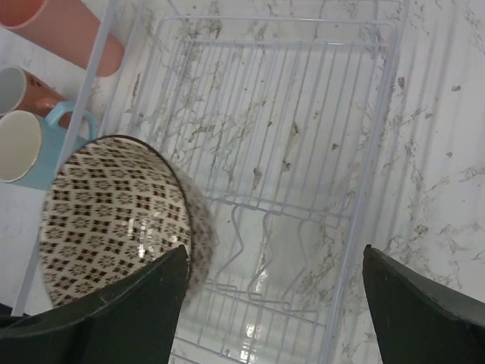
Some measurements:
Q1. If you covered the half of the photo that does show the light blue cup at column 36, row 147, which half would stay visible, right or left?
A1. Right.

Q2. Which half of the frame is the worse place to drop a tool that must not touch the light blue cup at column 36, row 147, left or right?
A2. Left.

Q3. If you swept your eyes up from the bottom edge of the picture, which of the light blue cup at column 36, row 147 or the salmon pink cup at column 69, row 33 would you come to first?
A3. The light blue cup.

